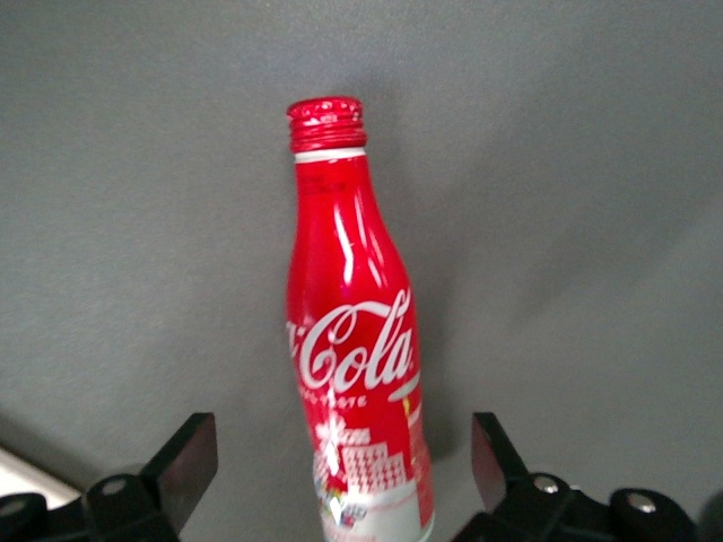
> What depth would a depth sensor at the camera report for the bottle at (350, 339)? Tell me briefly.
The bottle at (350, 339) sits about 14.5 centimeters away.
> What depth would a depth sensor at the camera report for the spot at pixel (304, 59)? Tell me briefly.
The spot at pixel (304, 59) sits about 17.4 centimeters away.
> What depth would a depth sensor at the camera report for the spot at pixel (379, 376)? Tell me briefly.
The spot at pixel (379, 376) sits about 14.7 centimeters away.
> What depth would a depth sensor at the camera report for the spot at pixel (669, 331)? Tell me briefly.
The spot at pixel (669, 331) sits about 21.5 centimeters away.
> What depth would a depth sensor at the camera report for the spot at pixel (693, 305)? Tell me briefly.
The spot at pixel (693, 305) sits about 21.3 centimeters away.
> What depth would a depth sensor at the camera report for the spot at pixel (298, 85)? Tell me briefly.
The spot at pixel (298, 85) sits about 17.7 centimeters away.
